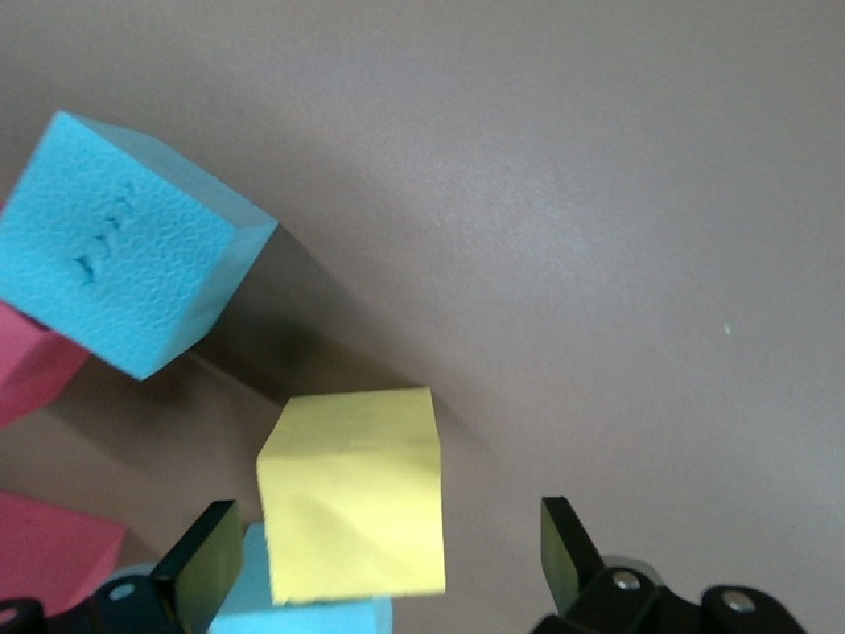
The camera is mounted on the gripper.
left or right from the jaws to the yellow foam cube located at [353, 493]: left
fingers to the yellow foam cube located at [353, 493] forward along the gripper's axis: 0.008 meters
